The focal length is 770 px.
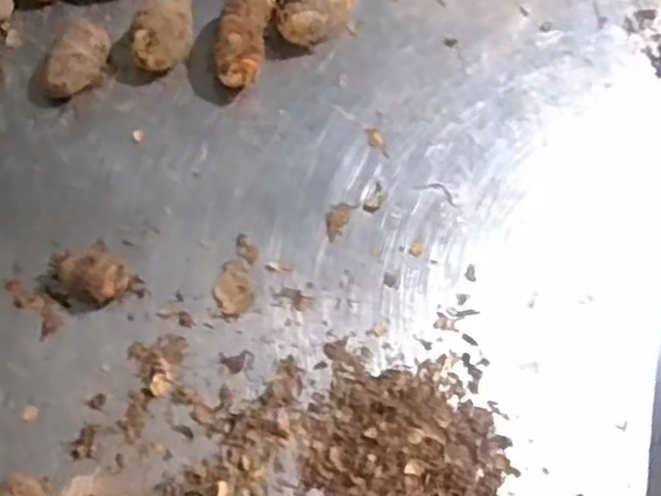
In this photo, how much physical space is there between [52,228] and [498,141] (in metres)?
0.349

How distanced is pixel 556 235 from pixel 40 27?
439 millimetres

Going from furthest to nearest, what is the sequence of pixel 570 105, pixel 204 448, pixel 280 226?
pixel 570 105 > pixel 280 226 > pixel 204 448

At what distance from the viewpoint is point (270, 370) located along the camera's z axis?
1.787 ft

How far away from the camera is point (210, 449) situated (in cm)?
52.2

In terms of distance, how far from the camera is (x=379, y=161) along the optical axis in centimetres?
60.2

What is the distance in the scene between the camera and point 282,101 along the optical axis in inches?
24.25

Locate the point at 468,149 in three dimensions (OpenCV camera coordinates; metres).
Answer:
(0.105, -0.075, 0.614)

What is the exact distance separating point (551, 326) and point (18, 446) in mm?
393

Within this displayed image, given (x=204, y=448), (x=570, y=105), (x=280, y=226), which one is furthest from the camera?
(x=570, y=105)

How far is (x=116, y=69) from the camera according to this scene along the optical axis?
620mm

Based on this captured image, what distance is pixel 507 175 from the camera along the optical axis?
614 mm

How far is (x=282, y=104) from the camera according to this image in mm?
615

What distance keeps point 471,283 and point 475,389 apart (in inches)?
3.12

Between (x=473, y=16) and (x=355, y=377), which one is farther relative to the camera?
(x=473, y=16)

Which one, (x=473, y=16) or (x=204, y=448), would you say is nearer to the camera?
(x=204, y=448)

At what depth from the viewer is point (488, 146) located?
61.8 centimetres

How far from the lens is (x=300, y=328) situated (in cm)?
55.6

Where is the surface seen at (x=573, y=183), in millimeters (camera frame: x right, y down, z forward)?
(184, -48, 614)

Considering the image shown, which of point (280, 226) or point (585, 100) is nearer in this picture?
point (280, 226)

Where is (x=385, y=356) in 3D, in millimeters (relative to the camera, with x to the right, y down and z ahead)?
(39, 79, 554)

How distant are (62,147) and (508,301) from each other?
0.360 m

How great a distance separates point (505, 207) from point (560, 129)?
0.081 meters
